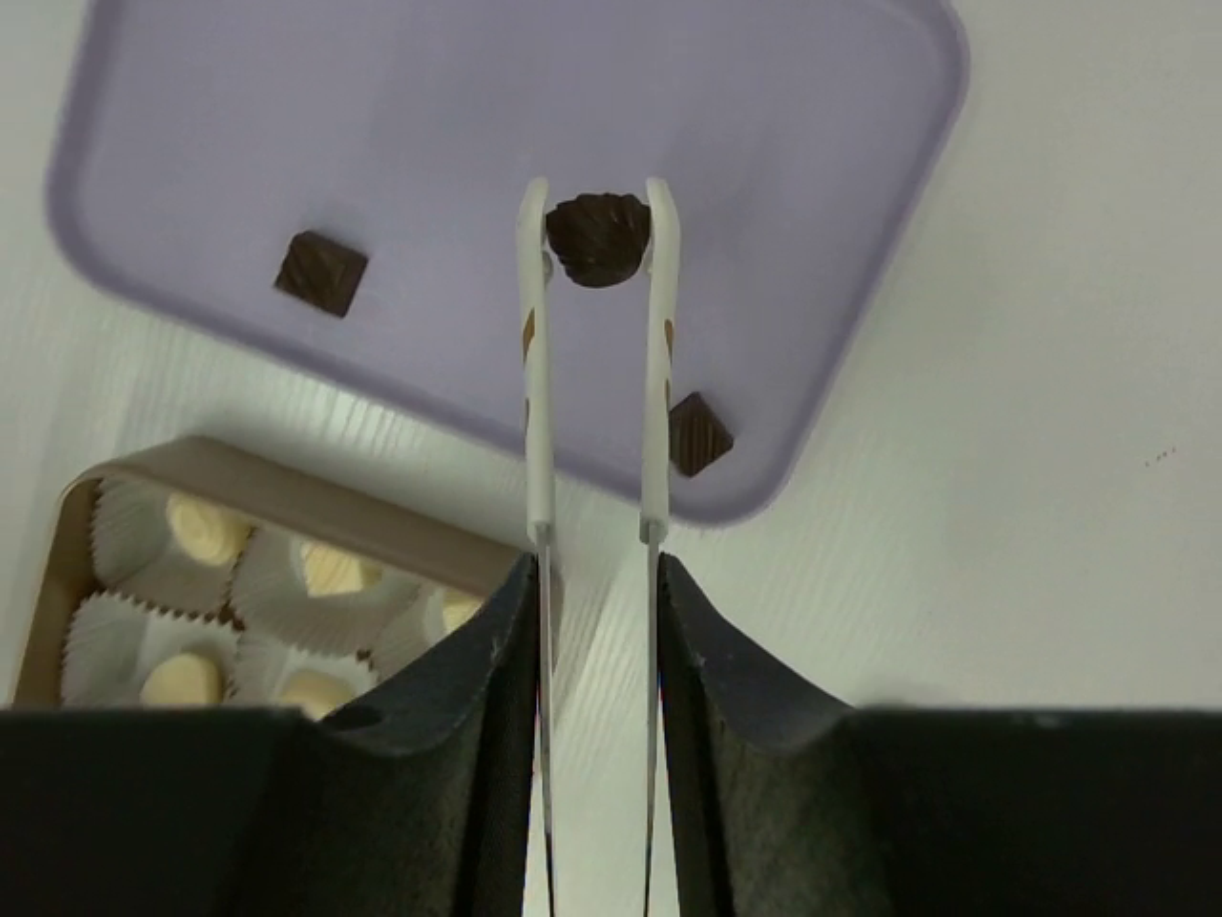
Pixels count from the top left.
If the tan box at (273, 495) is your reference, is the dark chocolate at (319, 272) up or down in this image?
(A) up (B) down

A

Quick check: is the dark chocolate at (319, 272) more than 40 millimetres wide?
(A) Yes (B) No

B

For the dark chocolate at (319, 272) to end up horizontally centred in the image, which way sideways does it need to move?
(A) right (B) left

A

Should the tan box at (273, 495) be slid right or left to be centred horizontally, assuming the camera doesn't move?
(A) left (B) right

B

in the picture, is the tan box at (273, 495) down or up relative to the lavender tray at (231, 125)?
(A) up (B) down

B

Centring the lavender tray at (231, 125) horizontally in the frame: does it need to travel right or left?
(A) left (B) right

B

